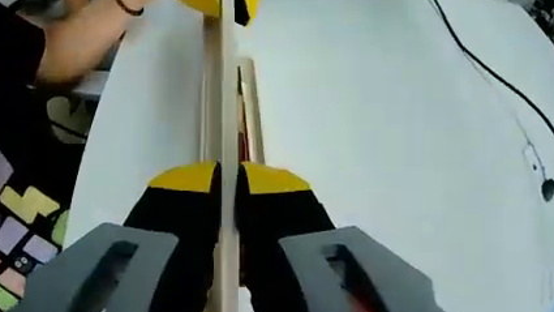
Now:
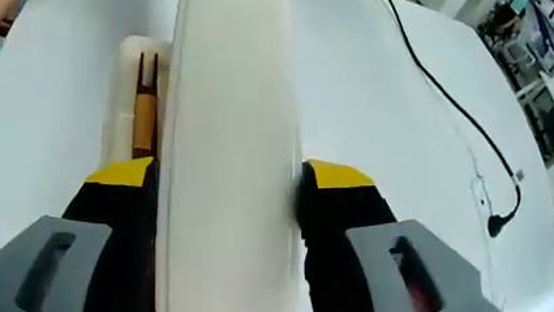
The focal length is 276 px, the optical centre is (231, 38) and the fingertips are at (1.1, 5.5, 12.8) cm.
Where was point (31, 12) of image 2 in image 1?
[131, 46]
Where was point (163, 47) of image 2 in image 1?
[243, 63]
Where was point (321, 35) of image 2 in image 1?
[370, 38]
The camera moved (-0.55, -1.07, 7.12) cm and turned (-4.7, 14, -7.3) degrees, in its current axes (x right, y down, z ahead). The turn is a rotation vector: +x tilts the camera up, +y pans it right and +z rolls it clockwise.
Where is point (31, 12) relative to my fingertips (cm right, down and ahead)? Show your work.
Match in image 1: (131, 46)
Lens distortion: too large to triangulate
Depth by eye ~ 23.7 cm
Right of the camera ~ -21.2 cm
Down from the camera ~ -2.8 cm
From the fingertips = (right, down, depth) - fingertips = (-21.2, -2.8, 23.7) - (1.1, 5.5, 12.8) = (-22.3, -8.3, 10.9) cm
Is that point where the fingertips would close? no
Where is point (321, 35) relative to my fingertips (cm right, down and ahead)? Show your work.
Match in image 1: (370, 38)
Lens distortion: too large to triangulate
Depth by eye ~ 35.4 cm
Right of the camera ~ 12.0 cm
Down from the camera ~ -0.4 cm
From the fingertips = (right, down, depth) - fingertips = (12.0, -0.4, 35.4) - (1.1, 5.5, 12.8) = (10.9, -5.9, 22.6) cm
Is that point where the fingertips would close? no
